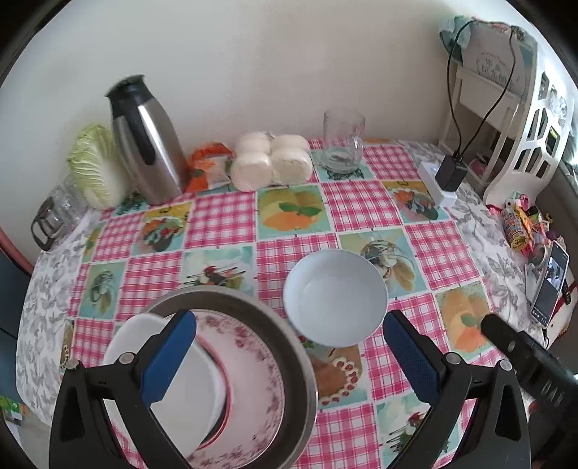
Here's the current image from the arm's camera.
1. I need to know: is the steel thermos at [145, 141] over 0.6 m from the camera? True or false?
False.
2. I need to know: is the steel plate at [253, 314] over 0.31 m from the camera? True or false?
False.
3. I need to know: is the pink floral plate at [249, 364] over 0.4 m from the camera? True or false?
False.
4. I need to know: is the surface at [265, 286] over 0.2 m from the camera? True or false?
True.
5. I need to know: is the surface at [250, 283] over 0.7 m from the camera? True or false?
False.
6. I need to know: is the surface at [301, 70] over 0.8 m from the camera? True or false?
False.
